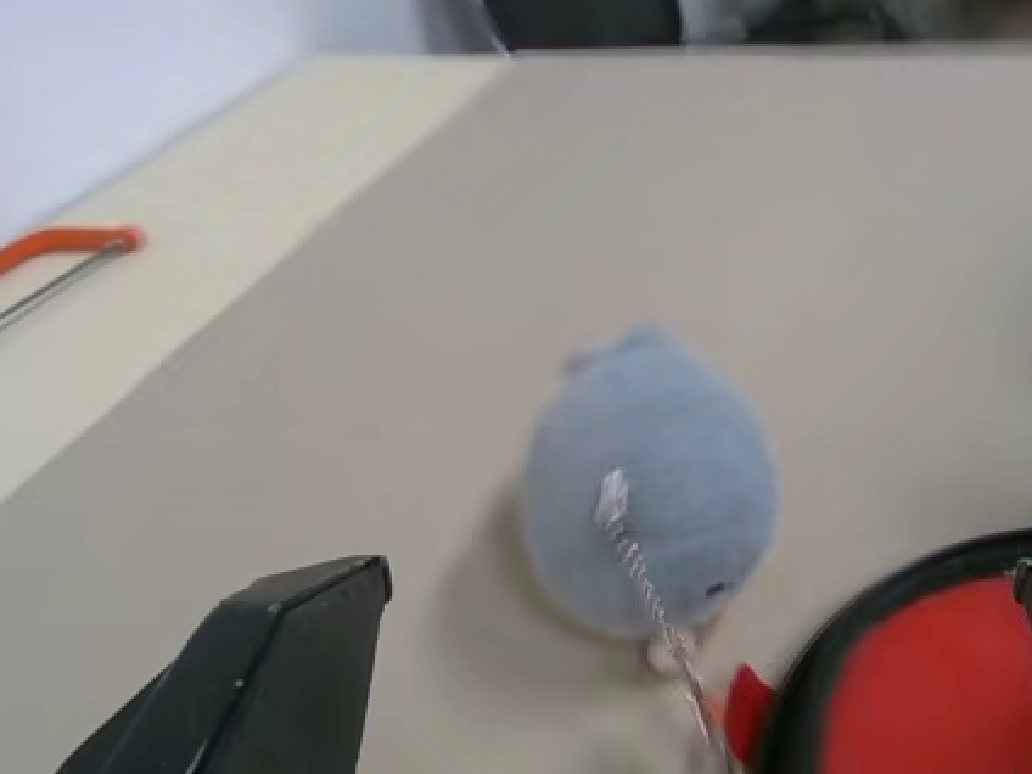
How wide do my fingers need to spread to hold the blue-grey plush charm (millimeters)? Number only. 73
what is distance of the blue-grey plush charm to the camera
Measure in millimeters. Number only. 260
